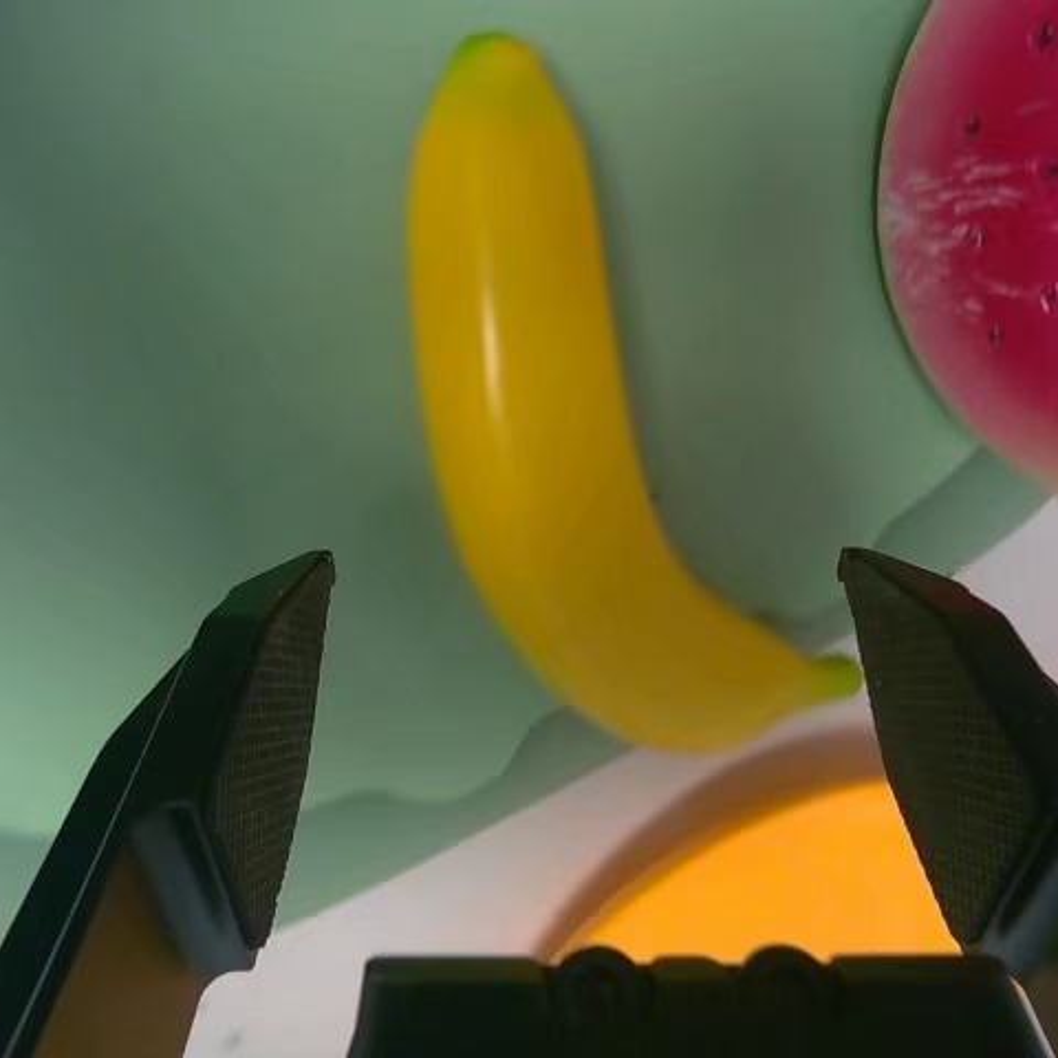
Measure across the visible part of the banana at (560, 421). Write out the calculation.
Physical size ≈ 13.4 cm
Opposite edges: (417, 145), (729, 746)
Apparent size = √((729 − 417)² + (746 − 145)²) = 677 px
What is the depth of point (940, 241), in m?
0.176
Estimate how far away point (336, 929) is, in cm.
19.5
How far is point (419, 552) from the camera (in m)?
0.172
